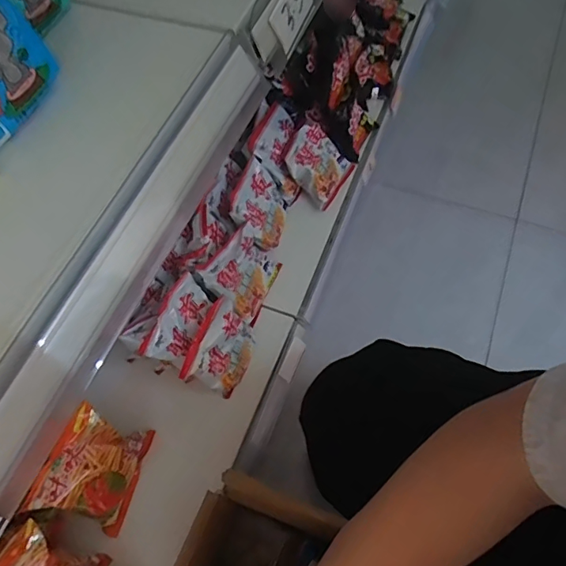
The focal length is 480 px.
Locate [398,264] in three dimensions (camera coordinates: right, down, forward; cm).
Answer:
(24.4, -3.9, 102.2)

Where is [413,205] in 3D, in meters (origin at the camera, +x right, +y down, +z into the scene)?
(0.290, -0.174, 1.081)

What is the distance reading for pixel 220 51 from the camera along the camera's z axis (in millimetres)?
353

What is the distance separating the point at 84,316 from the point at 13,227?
8.3 cm

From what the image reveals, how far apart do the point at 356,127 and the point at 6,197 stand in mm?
749

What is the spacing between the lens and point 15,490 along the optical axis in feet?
0.826

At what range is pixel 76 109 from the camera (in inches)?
13.28

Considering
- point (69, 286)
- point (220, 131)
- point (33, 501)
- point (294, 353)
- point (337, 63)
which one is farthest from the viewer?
point (337, 63)

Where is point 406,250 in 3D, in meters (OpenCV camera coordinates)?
(0.264, -0.068, 1.033)

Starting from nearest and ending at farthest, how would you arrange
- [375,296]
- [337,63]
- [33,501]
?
[33,501]
[337,63]
[375,296]

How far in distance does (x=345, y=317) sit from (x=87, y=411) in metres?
0.544

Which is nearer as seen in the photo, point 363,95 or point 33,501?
point 33,501

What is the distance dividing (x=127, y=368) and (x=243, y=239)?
10.96 inches

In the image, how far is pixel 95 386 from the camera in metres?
0.764

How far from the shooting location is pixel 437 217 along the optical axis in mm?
1076

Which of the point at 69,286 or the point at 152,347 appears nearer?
the point at 69,286

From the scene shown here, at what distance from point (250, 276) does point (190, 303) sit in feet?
0.378

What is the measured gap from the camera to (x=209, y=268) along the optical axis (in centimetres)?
73.9

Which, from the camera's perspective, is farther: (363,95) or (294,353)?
(363,95)

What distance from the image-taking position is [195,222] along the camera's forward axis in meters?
0.757

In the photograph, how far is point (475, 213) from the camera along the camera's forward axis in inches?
43.03

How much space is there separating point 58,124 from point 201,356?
394mm

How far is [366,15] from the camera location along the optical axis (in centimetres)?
104.8
